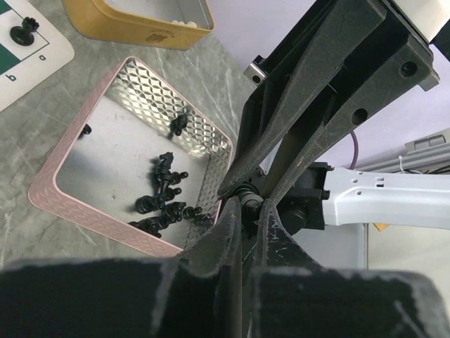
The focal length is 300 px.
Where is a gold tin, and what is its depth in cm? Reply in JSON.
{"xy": [139, 21], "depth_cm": 34.4}
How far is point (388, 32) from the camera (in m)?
0.15
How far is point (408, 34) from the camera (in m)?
0.15
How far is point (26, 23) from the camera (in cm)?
26.8
